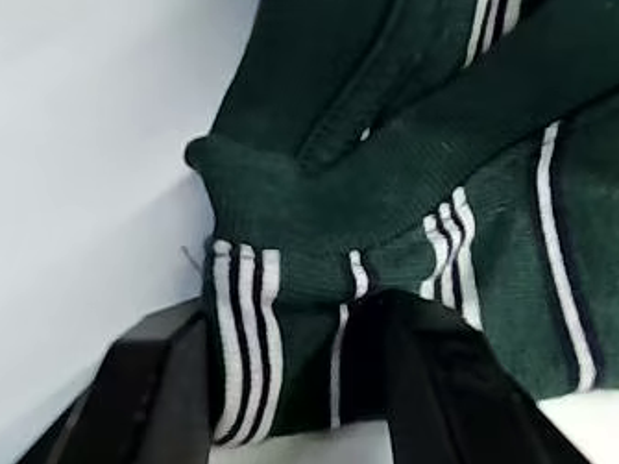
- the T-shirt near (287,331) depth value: 9.4 cm
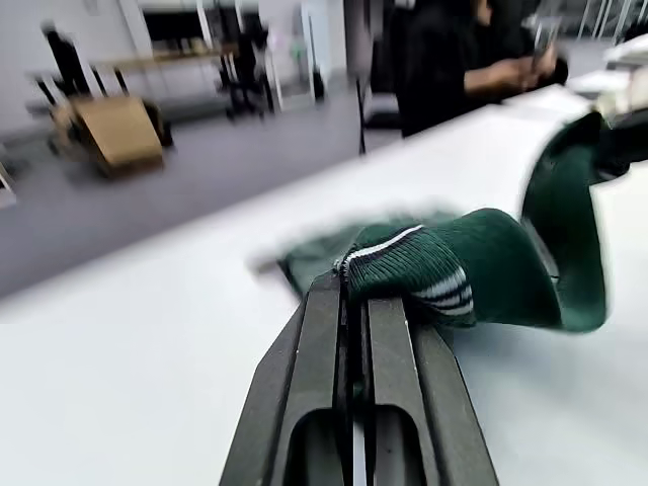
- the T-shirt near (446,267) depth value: 7.3 cm
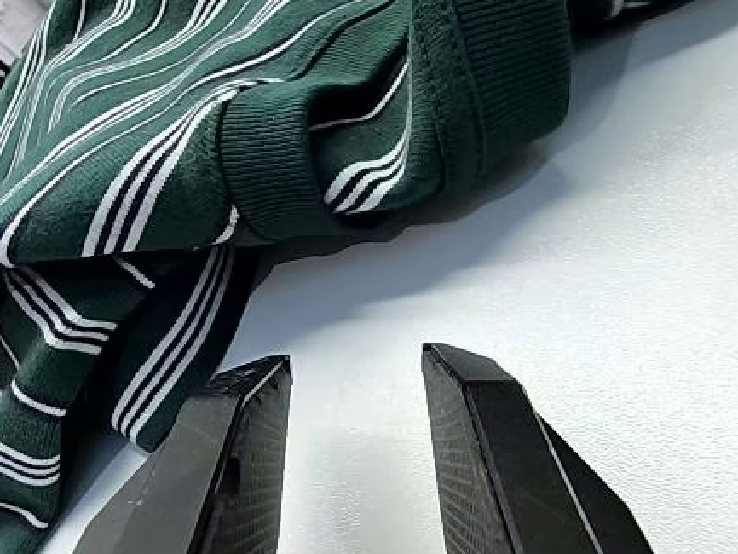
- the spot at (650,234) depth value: 12.8 cm
